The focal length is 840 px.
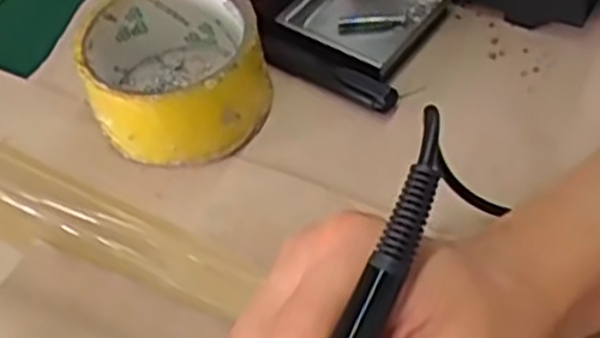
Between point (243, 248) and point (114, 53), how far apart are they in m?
0.129

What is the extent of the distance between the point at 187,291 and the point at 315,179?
0.260 feet

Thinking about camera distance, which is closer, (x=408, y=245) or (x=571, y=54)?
(x=408, y=245)

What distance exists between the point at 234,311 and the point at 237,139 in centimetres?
8.9

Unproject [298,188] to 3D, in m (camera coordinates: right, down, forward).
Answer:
(-0.001, 0.009, 0.392)

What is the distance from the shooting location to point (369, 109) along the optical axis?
16.28 inches

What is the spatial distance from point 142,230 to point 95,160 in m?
0.051

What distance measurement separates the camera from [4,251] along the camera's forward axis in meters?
0.381

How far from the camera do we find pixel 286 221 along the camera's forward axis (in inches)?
14.93

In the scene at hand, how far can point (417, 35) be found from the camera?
0.446 m

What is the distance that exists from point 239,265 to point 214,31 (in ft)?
0.447

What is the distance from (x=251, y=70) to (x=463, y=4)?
13.7cm

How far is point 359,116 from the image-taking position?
0.412 meters

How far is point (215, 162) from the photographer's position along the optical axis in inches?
15.80

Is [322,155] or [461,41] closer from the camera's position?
[322,155]

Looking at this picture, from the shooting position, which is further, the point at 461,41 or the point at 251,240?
the point at 461,41

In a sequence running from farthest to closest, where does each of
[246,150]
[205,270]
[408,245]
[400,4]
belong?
[400,4], [246,150], [205,270], [408,245]

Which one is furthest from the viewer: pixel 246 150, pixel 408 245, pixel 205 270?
pixel 246 150

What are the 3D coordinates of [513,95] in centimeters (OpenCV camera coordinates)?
(10.8, -3.7, 42.2)

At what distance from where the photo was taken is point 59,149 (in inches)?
16.37

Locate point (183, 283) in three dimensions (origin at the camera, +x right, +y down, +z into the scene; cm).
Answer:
(-5.0, 4.9, 36.3)

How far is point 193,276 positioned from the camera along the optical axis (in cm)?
36.5

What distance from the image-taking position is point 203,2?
423mm
